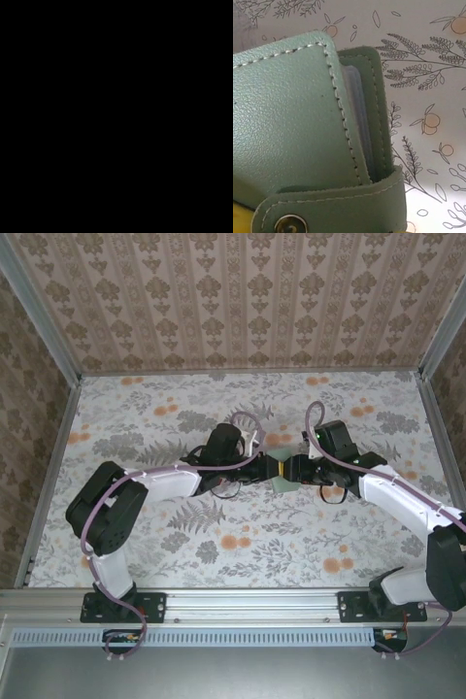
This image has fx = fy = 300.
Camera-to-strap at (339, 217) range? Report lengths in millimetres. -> 84 millimetres
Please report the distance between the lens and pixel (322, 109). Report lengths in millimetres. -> 79 millimetres
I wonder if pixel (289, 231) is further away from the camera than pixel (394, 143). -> no
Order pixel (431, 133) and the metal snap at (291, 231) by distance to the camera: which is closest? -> the metal snap at (291, 231)
